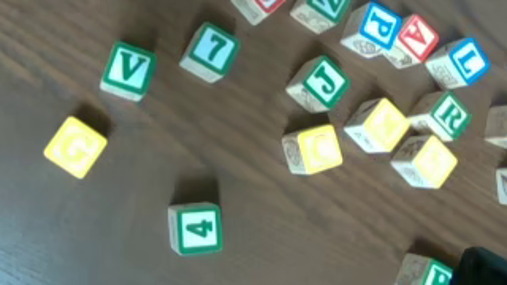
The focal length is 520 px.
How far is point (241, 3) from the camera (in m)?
0.394
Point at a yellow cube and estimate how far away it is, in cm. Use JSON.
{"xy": [78, 143], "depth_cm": 33.3}
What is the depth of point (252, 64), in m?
0.401
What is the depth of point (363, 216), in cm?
40.7
